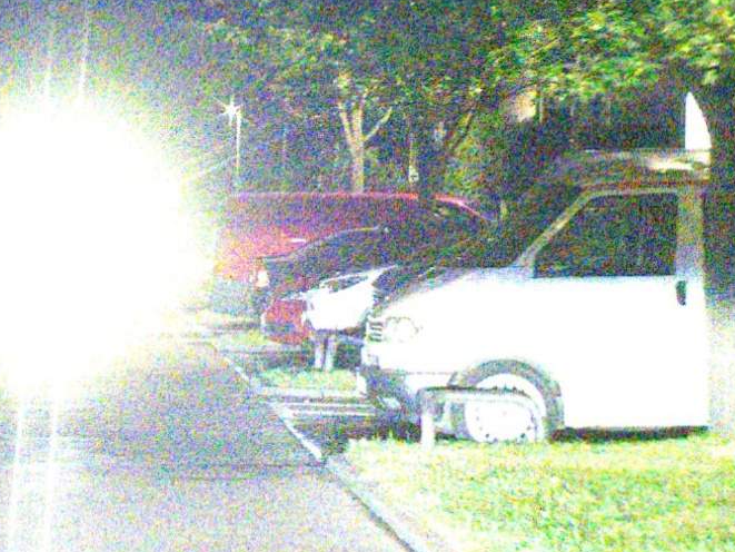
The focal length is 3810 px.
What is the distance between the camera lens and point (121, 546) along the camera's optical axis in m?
17.8

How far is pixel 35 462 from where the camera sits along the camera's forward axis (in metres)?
24.3

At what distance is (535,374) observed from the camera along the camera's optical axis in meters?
24.2

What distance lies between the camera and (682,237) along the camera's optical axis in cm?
2585

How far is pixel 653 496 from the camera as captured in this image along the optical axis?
65.2 ft

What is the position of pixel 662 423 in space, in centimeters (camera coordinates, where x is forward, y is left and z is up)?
(2429, -186, -92)

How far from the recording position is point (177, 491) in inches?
854

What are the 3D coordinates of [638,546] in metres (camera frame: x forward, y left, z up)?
(16.88, -1.19, -1.19)

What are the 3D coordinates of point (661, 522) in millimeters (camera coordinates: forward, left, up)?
(18276, -1395, -1168)

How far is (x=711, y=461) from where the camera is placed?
869 inches

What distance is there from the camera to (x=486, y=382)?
79.9ft

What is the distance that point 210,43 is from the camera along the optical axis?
55.1m
